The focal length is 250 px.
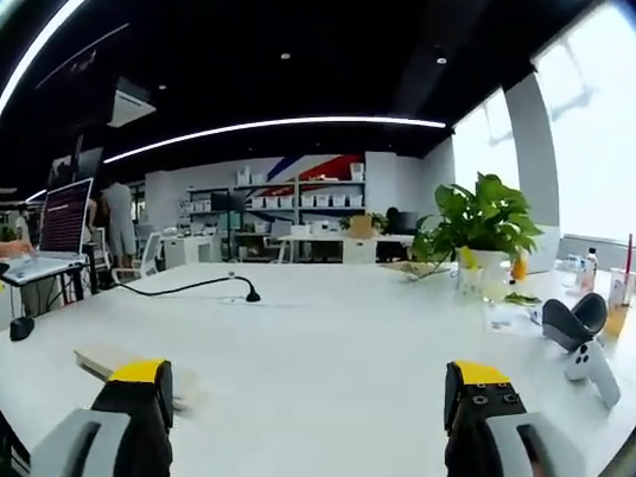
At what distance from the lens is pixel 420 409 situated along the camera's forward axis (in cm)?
20.5

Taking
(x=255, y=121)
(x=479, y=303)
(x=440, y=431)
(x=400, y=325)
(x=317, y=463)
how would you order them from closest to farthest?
(x=317, y=463)
(x=440, y=431)
(x=400, y=325)
(x=479, y=303)
(x=255, y=121)

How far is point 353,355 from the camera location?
1.120ft

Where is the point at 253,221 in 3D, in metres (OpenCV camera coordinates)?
(-1.381, -0.377, 5.215)

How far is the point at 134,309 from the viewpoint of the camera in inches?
18.55

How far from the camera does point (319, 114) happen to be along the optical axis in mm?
3617

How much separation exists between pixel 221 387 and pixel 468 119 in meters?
4.288

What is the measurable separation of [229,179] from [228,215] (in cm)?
178.9

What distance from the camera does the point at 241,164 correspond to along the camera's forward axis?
5.224 metres

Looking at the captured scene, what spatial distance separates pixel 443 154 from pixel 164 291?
4806 millimetres

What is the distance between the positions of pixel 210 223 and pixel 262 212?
119.9 cm

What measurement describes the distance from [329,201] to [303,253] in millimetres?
1614

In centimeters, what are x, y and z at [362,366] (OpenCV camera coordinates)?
(6.3, 17.6, 31.0)

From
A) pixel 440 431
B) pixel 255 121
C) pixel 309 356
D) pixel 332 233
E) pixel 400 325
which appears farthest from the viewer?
pixel 255 121

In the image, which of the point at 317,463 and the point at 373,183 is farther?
the point at 373,183

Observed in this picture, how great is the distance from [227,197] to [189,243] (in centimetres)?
103.1

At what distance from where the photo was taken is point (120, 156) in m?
3.664

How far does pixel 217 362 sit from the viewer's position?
30.5 centimetres

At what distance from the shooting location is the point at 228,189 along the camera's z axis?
516.0 cm

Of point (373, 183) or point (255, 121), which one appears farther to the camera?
point (373, 183)

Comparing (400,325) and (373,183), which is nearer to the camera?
(400,325)

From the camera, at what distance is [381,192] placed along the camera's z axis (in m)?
5.032

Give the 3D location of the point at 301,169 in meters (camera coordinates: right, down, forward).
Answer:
(-0.338, -1.498, 5.224)
